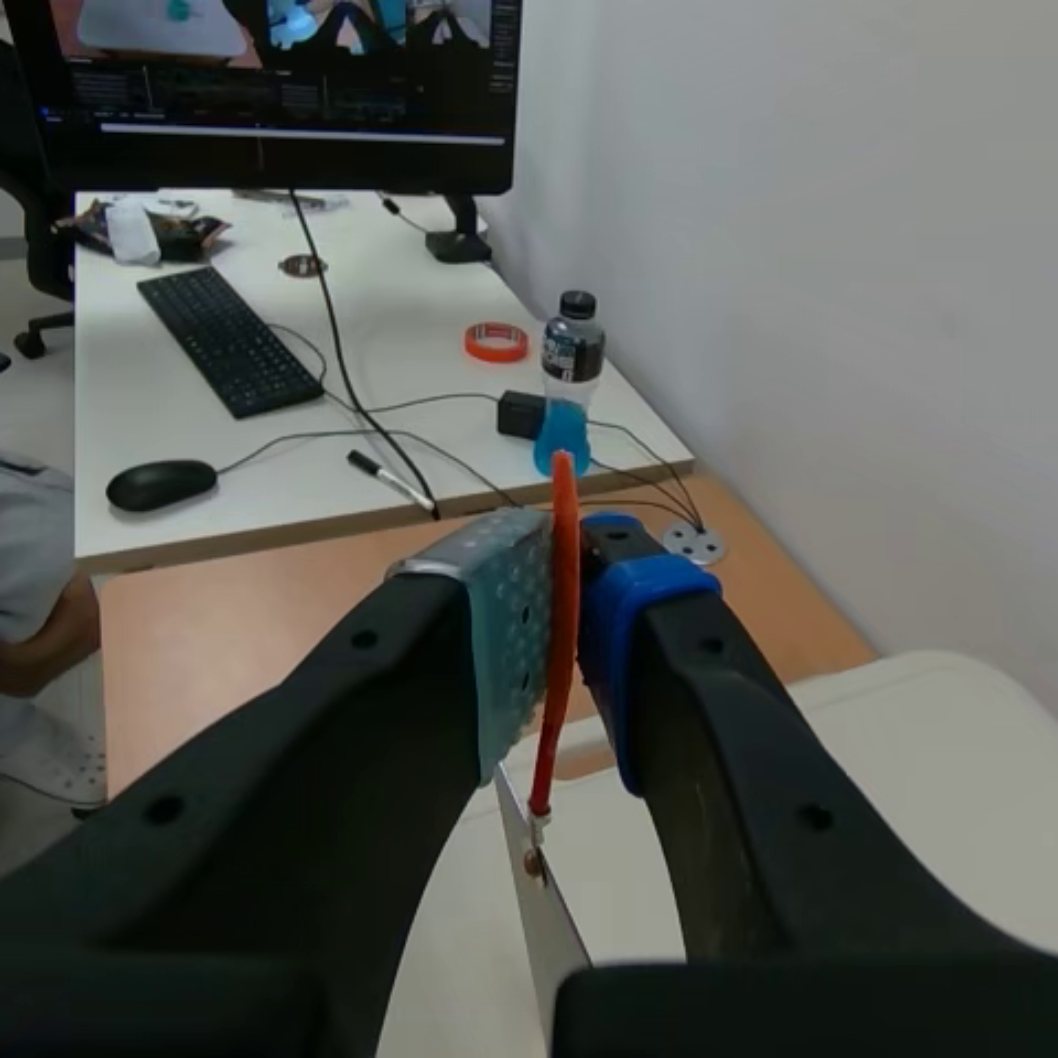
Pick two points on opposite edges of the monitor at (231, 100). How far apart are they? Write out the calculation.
Real span: about 61.4 cm
Opposite edges: (27, 100), (516, 100)
Apparent span = 516 - 27 = 489 px
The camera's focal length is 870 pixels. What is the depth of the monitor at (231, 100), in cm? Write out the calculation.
Depth = focal length * real span / apparent span = 870 * 61.4 / 489 = 109.2 cm
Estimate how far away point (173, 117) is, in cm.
111.1
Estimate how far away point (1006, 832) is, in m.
0.485
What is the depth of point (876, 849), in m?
0.062
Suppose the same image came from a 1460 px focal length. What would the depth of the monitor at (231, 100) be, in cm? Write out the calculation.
Depth = focal length * real span / apparent span = 1460 * 61.4 / 489 = 183.3 cm
